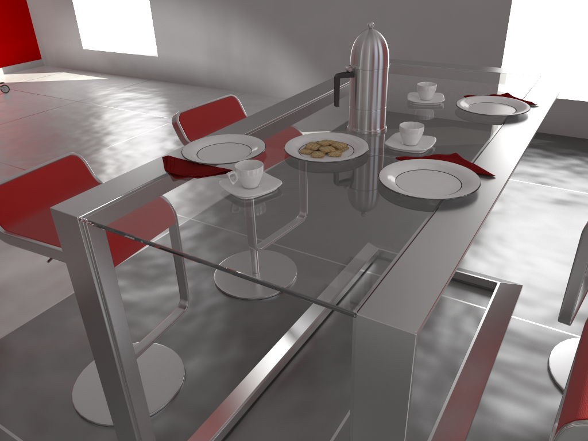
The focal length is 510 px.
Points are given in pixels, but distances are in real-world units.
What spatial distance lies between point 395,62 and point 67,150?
3133 mm

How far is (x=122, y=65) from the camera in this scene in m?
6.64

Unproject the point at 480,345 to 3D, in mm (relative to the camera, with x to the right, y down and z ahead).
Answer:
(746, 499, 2034)

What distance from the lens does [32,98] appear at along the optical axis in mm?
5838

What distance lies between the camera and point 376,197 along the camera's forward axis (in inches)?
41.8

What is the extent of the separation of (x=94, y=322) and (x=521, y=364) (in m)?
1.60

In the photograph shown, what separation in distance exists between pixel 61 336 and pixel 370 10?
3.81m

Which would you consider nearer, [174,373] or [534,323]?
[174,373]

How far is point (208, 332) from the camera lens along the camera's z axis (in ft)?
7.24

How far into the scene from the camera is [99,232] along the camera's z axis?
3.52 ft

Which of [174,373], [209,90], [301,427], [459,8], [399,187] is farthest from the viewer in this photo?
[209,90]

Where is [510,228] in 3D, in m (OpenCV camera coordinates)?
(1.24, 0.04, 2.91)

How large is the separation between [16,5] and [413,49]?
18.5ft

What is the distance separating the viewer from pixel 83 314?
1.20m

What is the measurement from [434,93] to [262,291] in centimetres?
123

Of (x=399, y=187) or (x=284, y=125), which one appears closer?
(x=399, y=187)

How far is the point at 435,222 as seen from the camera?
0.96 m

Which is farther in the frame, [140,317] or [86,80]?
[86,80]

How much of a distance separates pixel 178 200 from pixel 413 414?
3.99ft

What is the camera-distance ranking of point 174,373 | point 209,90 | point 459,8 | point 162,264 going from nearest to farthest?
point 174,373, point 162,264, point 459,8, point 209,90

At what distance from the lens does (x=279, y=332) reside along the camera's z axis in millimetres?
2194

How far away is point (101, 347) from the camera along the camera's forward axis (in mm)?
1224

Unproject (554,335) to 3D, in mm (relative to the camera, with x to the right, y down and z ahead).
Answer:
(1090, 479, 2127)
